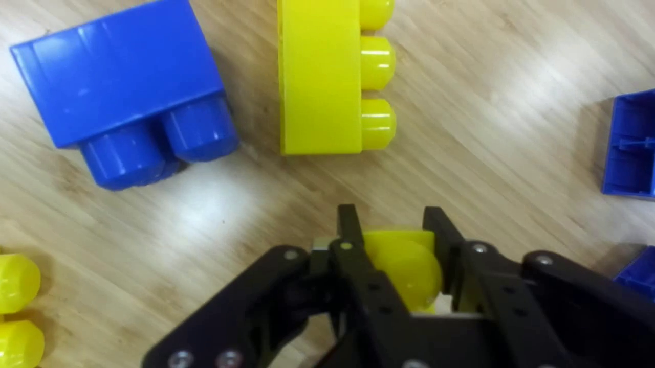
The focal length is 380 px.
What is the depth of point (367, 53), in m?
0.183
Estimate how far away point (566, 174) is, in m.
0.238
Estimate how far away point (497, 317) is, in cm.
8.7
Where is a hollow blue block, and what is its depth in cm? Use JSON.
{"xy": [631, 145], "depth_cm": 22.6}
